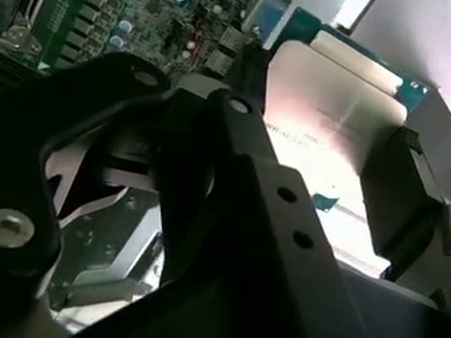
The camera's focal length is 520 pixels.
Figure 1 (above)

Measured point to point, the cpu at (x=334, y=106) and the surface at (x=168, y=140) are 0.057 m apart.
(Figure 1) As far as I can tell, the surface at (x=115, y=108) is 0.099 m from the camera.
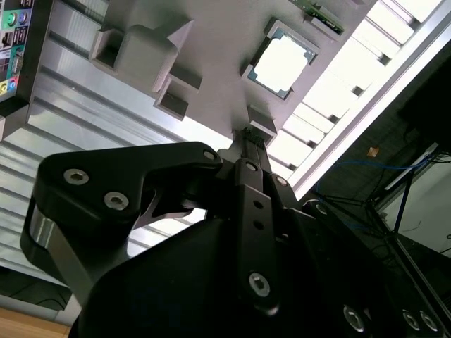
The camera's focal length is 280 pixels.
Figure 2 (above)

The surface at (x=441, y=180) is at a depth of 1.157 m.
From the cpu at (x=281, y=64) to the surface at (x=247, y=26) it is 0.050 m.
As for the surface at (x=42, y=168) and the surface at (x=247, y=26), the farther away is the surface at (x=247, y=26).
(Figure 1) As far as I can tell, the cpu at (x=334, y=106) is 0.144 m from the camera.
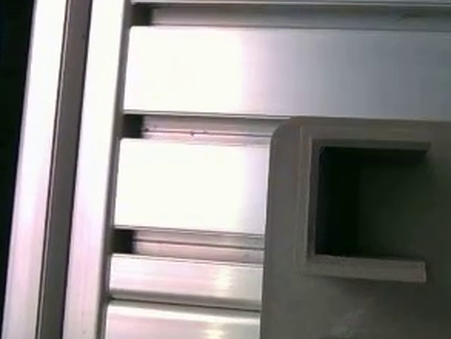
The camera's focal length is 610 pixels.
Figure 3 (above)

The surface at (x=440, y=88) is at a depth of 0.188 m.
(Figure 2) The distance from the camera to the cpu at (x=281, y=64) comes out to 0.275 m.
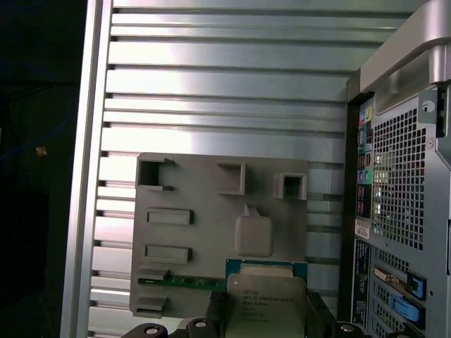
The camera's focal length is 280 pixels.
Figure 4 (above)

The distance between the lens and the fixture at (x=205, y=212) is 0.350 m.
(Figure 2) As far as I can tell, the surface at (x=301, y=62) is 0.274 m from the camera.
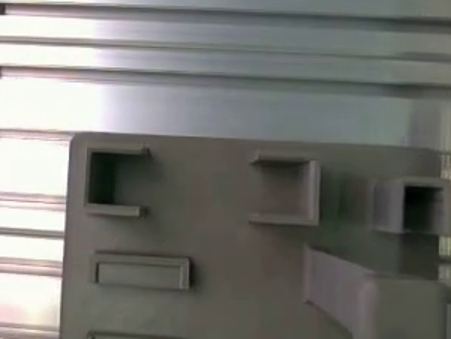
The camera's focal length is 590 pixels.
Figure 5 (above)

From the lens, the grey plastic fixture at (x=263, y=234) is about 0.351 m away.
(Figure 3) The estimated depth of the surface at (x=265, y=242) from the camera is 0.194 m.
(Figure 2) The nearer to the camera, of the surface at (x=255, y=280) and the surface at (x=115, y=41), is the surface at (x=255, y=280).
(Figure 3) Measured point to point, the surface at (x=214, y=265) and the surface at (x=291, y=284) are 0.027 m apart.
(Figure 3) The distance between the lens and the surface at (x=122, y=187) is 0.209 m.
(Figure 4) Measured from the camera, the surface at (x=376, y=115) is 0.287 m away.
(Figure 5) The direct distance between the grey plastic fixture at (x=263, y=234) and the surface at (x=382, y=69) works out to 0.121 m.
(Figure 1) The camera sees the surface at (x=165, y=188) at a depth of 0.109 m.
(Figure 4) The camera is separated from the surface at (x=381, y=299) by 0.294 m.
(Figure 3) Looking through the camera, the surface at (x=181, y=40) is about 0.209 m away.
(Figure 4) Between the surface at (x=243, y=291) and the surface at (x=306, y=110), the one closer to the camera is the surface at (x=243, y=291).
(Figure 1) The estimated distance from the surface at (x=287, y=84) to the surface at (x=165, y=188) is 0.051 m.
